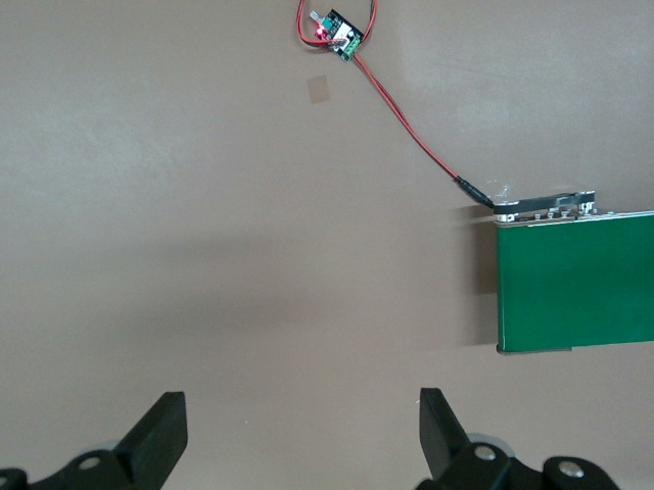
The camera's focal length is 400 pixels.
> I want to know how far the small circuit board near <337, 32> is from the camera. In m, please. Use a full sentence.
The camera sees the small circuit board near <337, 32> at a depth of 0.454 m.
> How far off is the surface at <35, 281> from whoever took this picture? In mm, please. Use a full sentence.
In this image, the depth of the surface at <35, 281> is roughly 547 mm.
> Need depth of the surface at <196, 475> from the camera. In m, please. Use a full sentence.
Seen from the camera, the surface at <196, 475> lies at a depth of 0.603 m.
